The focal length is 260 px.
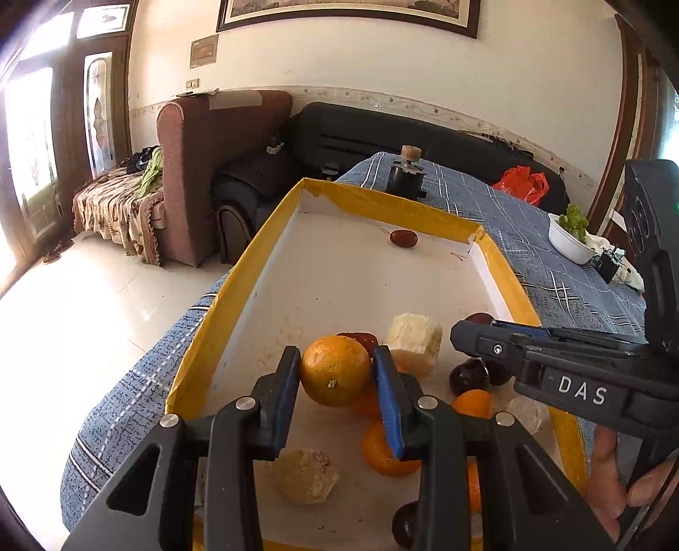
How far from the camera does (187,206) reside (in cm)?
104.8

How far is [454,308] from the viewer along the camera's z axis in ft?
0.724

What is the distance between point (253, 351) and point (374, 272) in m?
0.130

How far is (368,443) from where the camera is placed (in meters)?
0.106

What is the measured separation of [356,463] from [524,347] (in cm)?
10.0

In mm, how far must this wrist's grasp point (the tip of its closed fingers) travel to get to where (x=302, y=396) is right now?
36

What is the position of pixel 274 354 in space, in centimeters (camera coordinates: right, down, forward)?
(-4.0, 4.4, 15.7)

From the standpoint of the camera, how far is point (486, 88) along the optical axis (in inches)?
43.30

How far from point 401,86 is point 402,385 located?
5.928ft

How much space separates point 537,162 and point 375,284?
1.731m

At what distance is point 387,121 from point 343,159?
365mm

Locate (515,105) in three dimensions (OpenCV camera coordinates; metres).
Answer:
(1.151, -1.166, 1.091)

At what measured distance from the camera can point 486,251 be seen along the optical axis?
0.265m

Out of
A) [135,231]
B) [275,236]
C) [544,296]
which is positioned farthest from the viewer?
[135,231]

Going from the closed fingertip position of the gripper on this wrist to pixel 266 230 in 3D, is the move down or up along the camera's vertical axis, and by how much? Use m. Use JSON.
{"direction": "up", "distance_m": 0.077}

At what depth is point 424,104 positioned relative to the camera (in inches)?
51.35

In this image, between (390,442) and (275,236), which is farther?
(275,236)

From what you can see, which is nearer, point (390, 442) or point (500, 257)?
point (390, 442)

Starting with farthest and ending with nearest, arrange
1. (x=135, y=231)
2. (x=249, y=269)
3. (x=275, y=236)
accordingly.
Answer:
(x=135, y=231) → (x=275, y=236) → (x=249, y=269)

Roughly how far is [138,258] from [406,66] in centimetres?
213.0

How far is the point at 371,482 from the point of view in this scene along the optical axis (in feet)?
0.347

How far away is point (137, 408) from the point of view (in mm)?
103

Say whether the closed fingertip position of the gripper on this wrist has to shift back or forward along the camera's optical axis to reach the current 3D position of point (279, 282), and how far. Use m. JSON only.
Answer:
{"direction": "forward", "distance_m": 0.075}

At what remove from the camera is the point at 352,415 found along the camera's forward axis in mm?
135

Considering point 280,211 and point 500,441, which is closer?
point 500,441

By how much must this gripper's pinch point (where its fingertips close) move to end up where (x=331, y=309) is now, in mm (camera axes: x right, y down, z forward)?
(-5, -17, 65)

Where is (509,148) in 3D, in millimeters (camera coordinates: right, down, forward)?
(1091, -874, 1228)
